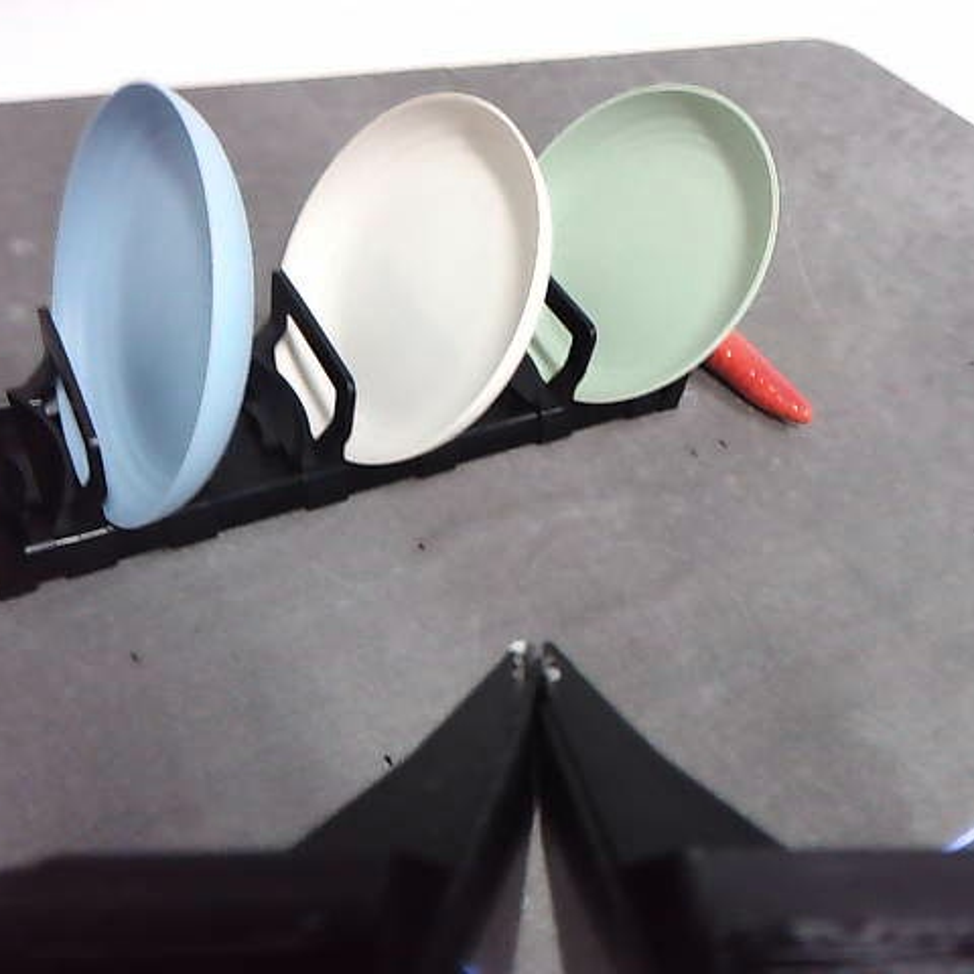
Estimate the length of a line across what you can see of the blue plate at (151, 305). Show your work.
Physical size ~ 19.7 cm
Edges: (151, 86), (151, 522)
Size in pixels = 522 - 86 = 436 px
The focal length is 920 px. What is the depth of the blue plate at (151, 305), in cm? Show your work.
Distance from the camera = focal length * physical size / size in pixels = 920 * 19.7 / 436 = 41.6 cm
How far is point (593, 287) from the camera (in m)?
0.579
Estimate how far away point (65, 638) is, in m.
0.417
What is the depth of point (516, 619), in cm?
46.3
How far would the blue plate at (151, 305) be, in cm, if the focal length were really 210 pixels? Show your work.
Distance from the camera = focal length * physical size / size in pixels = 210 * 19.7 / 436 = 9.5 cm
